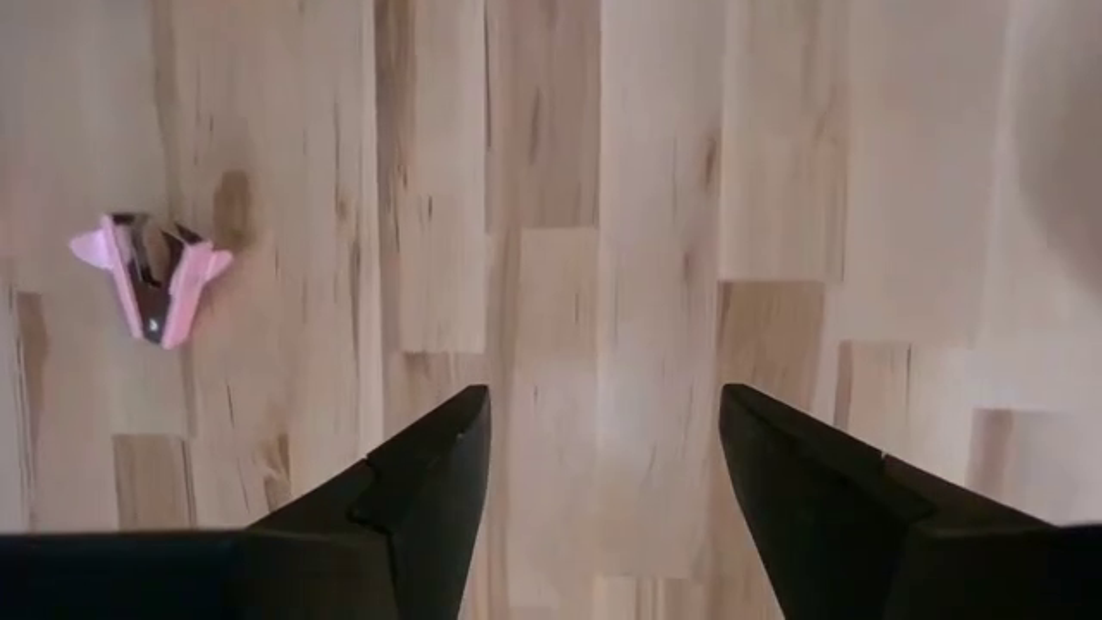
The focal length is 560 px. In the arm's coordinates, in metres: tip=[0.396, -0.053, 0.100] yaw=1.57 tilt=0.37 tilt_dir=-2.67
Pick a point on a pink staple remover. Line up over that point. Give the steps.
Pink staple remover: at (154, 274)
Going straight down, the gripper lands at: (635, 349)
Gap right in the picture ≈ -0.196 m
Gap up in the picture ≈ 0.029 m
Picture right, in the arm's axes = (cos(yaw), sin(yaw)) = (cos(1.57), sin(1.57)) = (0.001, 1.000)
Picture up, in the arm's axes = (-sin(yaw), cos(yaw)) = (-1.000, 0.001)
Move = gap right * picture right + gap up * picture up = -0.196 * (0.001, 1.000) + 0.029 * (-1.000, 0.001) = (-0.029, -0.196) m
Goal = tip + move = (0.396, -0.053) + (-0.029, -0.196) = (0.367, -0.249) m
Distance to move = sqrt((-0.029)^2 + (-0.196)^2) = 0.198 m
Lined up already (within 0.02 m)? 0.198 >= 0.02, so no
